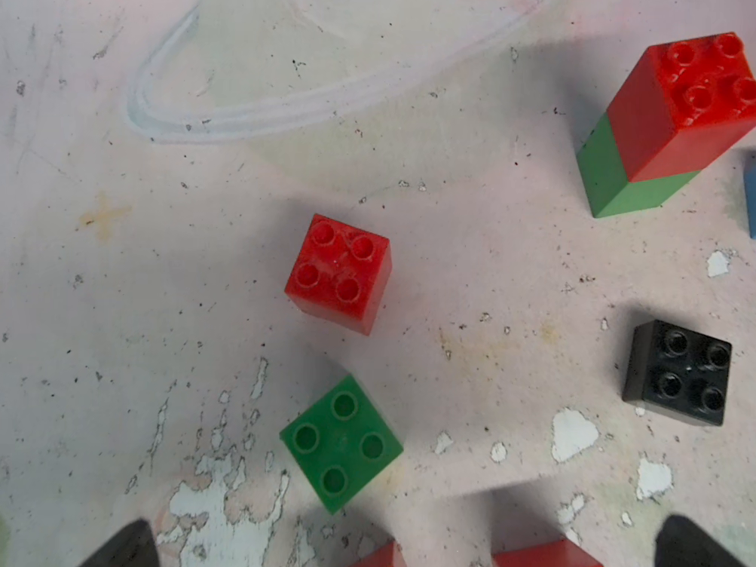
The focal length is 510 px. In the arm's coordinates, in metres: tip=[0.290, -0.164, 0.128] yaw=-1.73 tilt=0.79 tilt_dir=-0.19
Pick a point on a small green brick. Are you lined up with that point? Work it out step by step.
Small green brick: pixel (339, 439)
Going straight down, the gripper lands at: (398, 465)
Error right in the picture ≈ -0.021 m
Error up in the picture ≈ 0.011 m
Picture right, in the arm's axes = (cos(yaw), sin(yaw)) = (cos(-1.73), sin(-1.73)) = (-0.159, -0.987)
Picture up, in the arm's axes = (-sin(yaw), cos(yaw)) = (0.987, -0.159)
Move = error right × picture right + error up × picture up = -0.021 × (-0.159, -0.987) + 0.011 × (0.987, -0.159) = (0.014, 0.019) m
Target = tip + move = (0.290, -0.164) + (0.014, 0.019) = (0.304, -0.145) m
Distance to move = √(0.014² + 0.019²) = 0.024 m
Lined up (within 0.02 m)? 0.024 ≥ 0.02, so no
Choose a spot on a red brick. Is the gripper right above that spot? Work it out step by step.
Red brick: pixel (686, 106)
Going straight down, the gripper lands at: (398, 465)
Error right in the picture ≈ 0.093 m
Error up in the picture ≈ 0.107 m
Picture right, in the arm's axes = (cos(yaw), sin(yaw)) = (cos(-1.73), sin(-1.73)) = (-0.159, -0.987)
Picture up, in the arm's axes = (-sin(yaw), cos(yaw)) = (0.987, -0.159)
Move = error right × picture right + error up × picture up = 0.093 × (-0.159, -0.987) + 0.107 × (0.987, -0.159) = (0.091, -0.109) m
Target = tip + move = (0.290, -0.164) + (0.091, -0.109) = (0.381, -0.273) m
Distance to move = √(0.091² + (-0.109)²) = 0.142 m
Lined up (within 0.02 m)? 0.142 ≥ 0.02, so no
